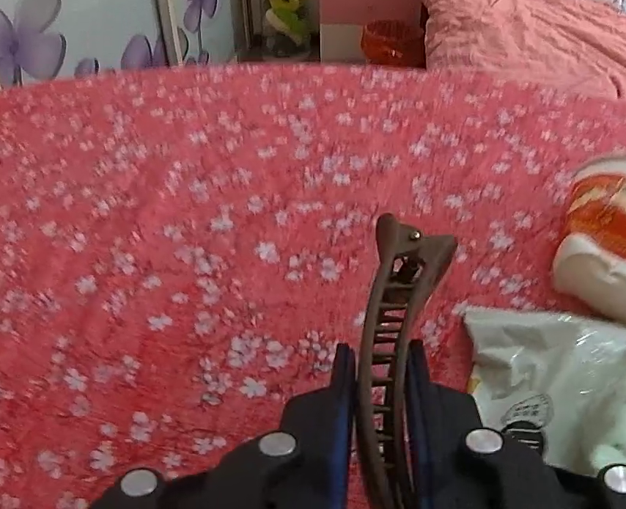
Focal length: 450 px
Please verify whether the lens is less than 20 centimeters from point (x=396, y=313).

yes

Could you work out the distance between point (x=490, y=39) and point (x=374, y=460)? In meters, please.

roughly 1.199 meters

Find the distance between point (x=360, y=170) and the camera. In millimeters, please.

roughly 254 millimeters

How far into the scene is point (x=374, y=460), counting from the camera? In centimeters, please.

roughly 8.8 centimeters

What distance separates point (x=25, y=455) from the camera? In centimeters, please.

roughly 14.7 centimeters

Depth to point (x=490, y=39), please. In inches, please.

roughly 40.3 inches

